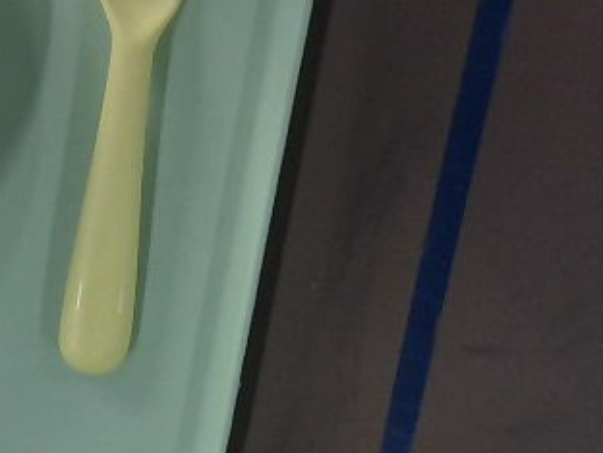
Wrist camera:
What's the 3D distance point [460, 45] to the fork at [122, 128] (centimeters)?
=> 10.2
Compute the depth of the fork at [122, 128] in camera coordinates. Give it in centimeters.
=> 25.9
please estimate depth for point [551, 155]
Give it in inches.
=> 11.2
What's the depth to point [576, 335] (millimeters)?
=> 293
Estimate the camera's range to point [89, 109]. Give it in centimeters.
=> 26.5
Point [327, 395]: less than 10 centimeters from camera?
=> no
